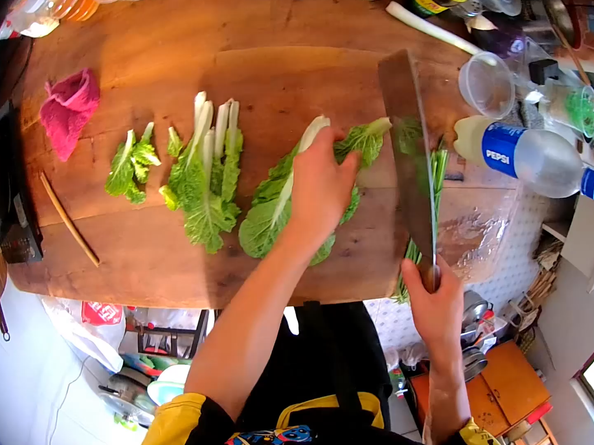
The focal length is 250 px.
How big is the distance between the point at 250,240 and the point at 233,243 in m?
0.04

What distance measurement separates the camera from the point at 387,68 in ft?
0.96

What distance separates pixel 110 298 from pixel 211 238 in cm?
34.4

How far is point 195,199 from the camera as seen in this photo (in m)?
0.34

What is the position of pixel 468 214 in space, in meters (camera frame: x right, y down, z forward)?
(0.330, -0.019, 0.410)

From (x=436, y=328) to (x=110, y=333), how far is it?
108.1cm

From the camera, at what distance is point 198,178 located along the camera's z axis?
1.069ft

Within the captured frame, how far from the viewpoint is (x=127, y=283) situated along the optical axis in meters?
0.43

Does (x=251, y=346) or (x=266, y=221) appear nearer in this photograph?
(x=251, y=346)

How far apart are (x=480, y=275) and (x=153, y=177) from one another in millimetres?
702

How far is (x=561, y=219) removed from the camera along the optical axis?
3.985ft

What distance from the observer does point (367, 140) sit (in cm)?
30.5

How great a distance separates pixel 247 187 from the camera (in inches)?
14.23

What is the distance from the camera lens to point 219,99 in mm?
304

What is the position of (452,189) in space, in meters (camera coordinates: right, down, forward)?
(0.269, -0.061, 0.382)

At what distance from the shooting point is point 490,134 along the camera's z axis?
0.810 feet

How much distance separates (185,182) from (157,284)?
231 millimetres

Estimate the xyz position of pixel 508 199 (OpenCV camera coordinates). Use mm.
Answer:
(444, -56, 397)

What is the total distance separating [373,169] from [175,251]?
1.163ft

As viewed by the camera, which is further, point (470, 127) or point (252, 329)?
point (470, 127)
